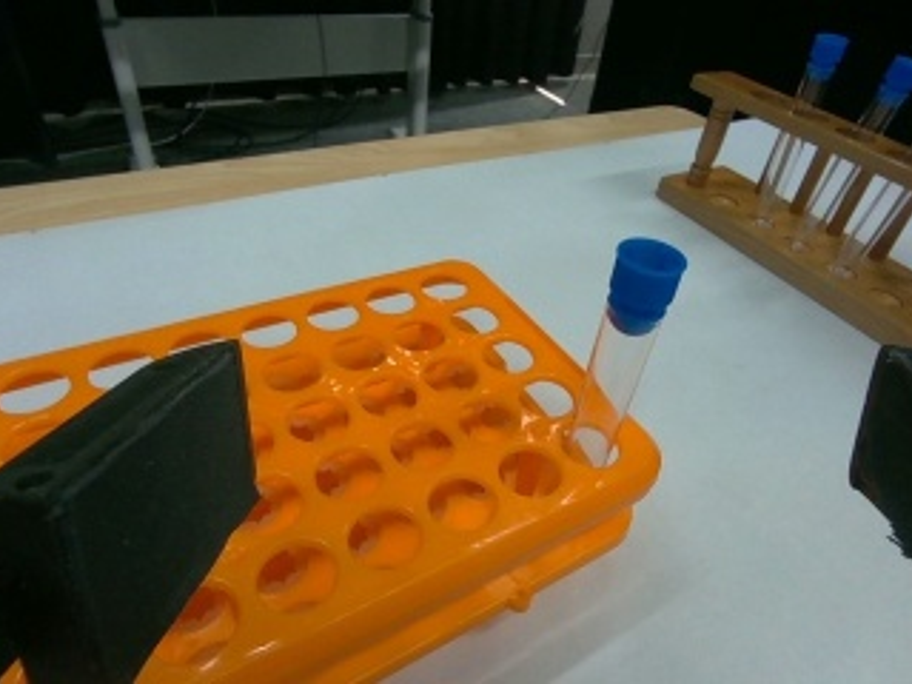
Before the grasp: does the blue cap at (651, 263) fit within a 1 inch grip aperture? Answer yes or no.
Yes

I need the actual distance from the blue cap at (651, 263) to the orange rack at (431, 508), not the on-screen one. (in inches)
3.4 inches

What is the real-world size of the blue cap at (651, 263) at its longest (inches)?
0.9 inches

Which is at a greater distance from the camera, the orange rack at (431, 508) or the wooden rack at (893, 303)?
The wooden rack

